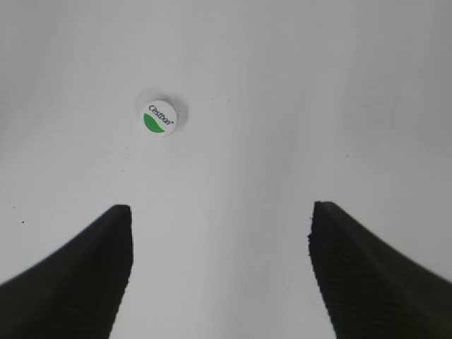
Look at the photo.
Measured from the camera, the white cap is 11.2 inches away.
Side to side, the width of the white cap is about 1.1 inches.
